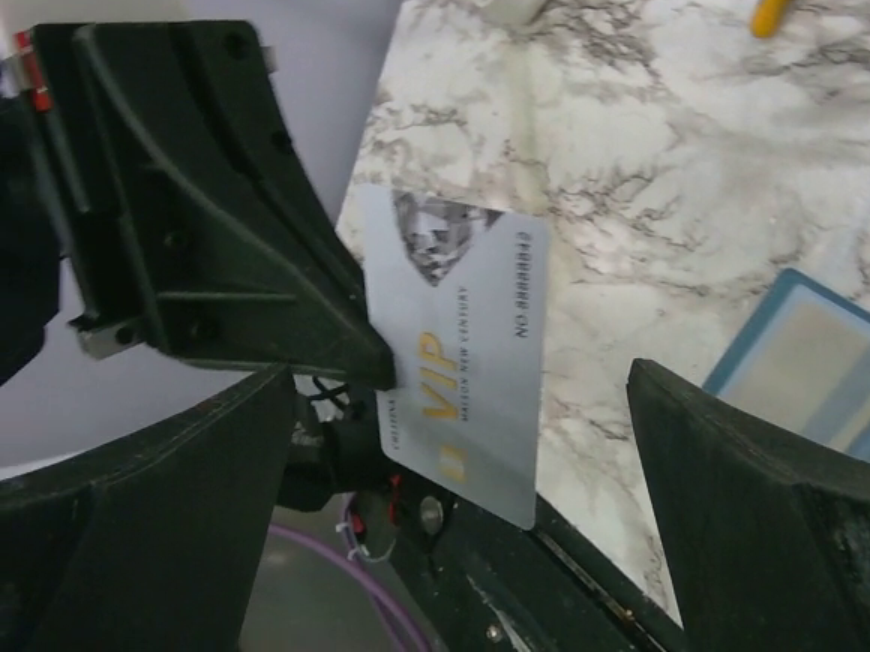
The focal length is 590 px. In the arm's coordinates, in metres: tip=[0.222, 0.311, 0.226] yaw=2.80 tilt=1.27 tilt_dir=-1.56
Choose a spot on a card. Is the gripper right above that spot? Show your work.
Card: at (455, 273)
Going straight down, the gripper lands at: (459, 373)
Offset right in the picture ≈ 0.013 m
Offset up in the picture ≈ 0.020 m
Picture right, in the arm's axes = (cos(yaw), sin(yaw)) = (cos(2.80), sin(2.80)) = (-0.942, 0.335)
Picture up, in the arm's axes = (-sin(yaw), cos(yaw)) = (-0.335, -0.942)
Move = offset right · picture right + offset up · picture up = 0.013 · (-0.942, 0.335) + 0.020 · (-0.335, -0.942) = (-0.019, -0.014) m
Goal = tip + move = (0.222, 0.311) + (-0.019, -0.014) = (0.203, 0.297) m
Distance to move = √((-0.019)² + (-0.014)²) = 0.024 m
Lined up (within 0.02 m)? 0.024 ≥ 0.02, so no
